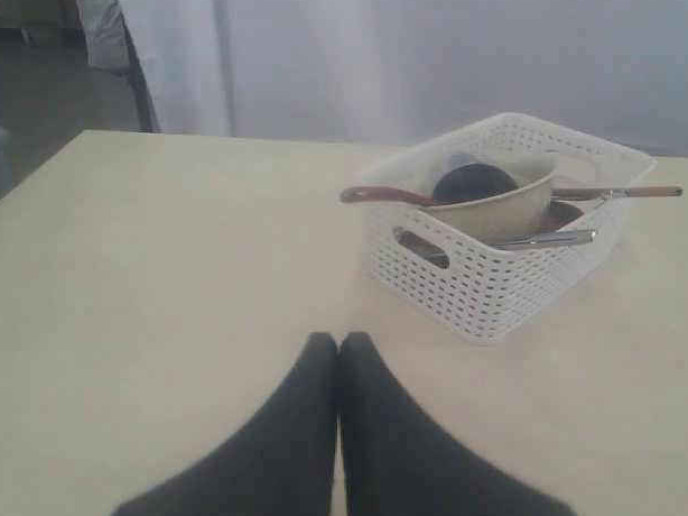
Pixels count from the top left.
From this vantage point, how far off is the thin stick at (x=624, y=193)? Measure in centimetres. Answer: It's roughly 39.4 cm from the lens.
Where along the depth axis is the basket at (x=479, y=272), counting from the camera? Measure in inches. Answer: Approximately 14.1 in.
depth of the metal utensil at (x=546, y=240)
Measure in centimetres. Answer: About 36.2 cm.
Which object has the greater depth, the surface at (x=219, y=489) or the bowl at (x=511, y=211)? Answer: The bowl at (x=511, y=211) is deeper.
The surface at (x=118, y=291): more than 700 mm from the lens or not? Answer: no
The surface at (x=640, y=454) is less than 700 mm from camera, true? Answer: yes
